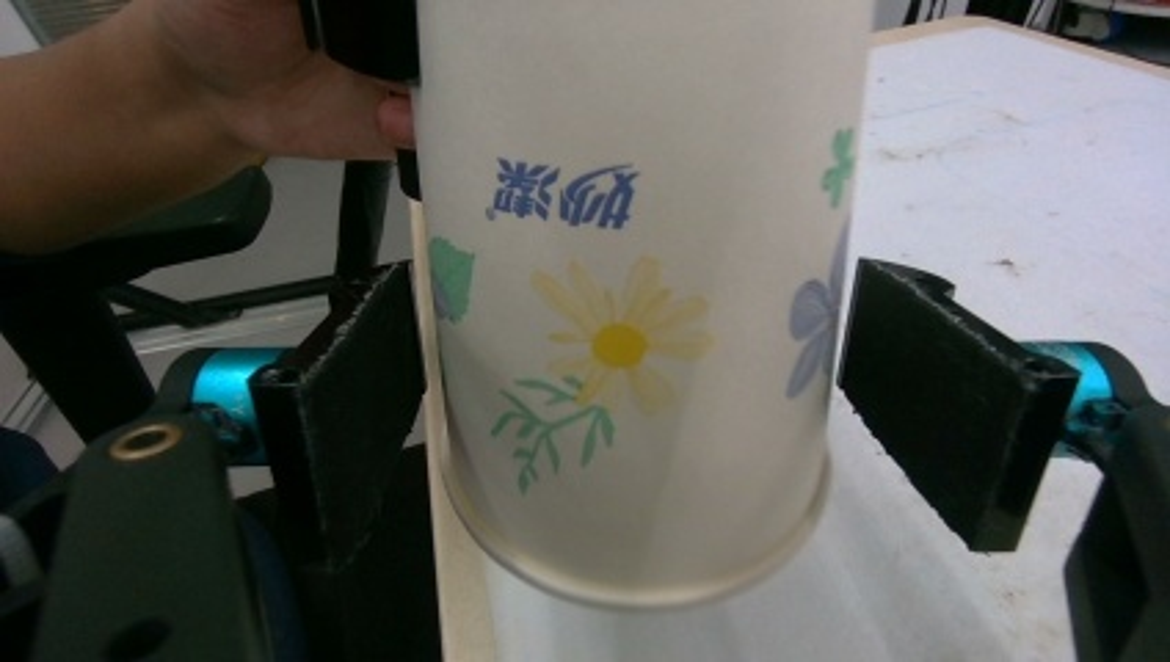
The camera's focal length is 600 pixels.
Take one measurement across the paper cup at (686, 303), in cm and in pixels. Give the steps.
Real size: about 5.6 cm
Edge pixels: (437, 303), (837, 303)
Size in pixels = 837 - 437 = 400 px
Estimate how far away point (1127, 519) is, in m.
0.060
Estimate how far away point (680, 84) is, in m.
0.063
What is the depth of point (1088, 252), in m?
0.280
